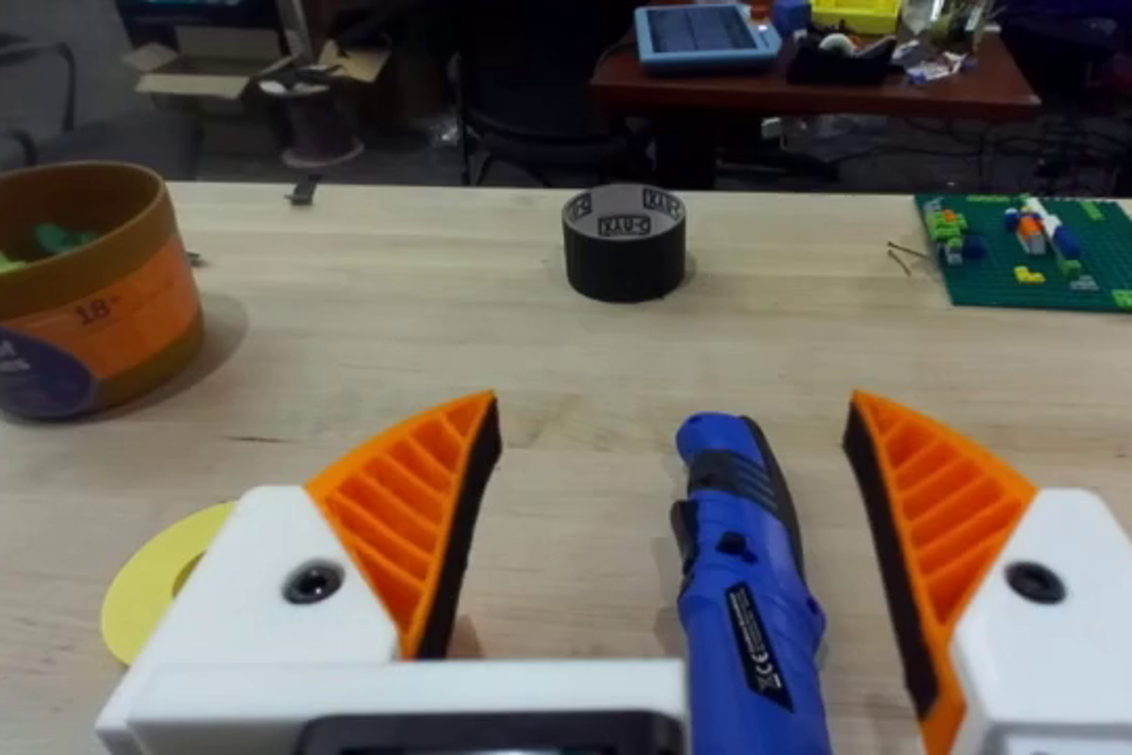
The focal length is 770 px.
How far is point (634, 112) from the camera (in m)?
1.251
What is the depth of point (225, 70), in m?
3.069
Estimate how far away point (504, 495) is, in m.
0.384
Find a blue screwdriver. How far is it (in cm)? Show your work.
Pixel: (738, 567)
Edge pixels: (680, 589), (806, 581)
Apparent size = √((806 - 680)² + (589 - 581)²) = 126 px
True size ≈ 5.0 cm
Distance = focal length × true size / apparent size = 770 × 5.0 / 126 = 30.6 cm
